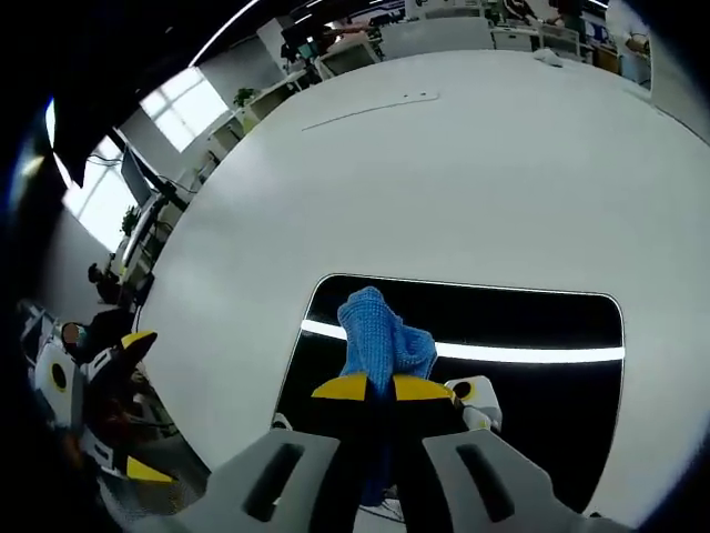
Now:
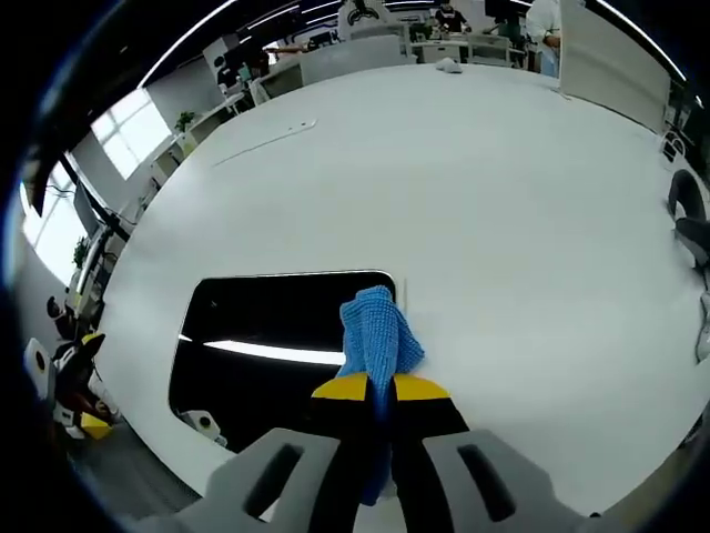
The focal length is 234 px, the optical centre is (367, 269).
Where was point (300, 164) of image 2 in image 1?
[445, 139]
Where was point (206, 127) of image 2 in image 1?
[267, 103]
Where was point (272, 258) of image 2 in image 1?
[460, 260]
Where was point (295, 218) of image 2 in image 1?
[476, 208]
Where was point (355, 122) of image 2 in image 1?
[489, 103]
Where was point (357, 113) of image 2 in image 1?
[484, 94]
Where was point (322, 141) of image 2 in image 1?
[459, 117]
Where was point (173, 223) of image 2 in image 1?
[254, 193]
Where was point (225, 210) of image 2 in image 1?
[344, 181]
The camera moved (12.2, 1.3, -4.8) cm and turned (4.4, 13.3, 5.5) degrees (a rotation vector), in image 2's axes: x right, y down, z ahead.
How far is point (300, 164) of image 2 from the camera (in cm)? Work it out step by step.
Same point in image 1: (445, 139)
Lens distortion: too large to triangulate
Depth ~ 31.6 cm
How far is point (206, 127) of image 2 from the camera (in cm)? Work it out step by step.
Same point in image 1: (267, 103)
Lens distortion: too large to triangulate
Depth ~ 265.7 cm
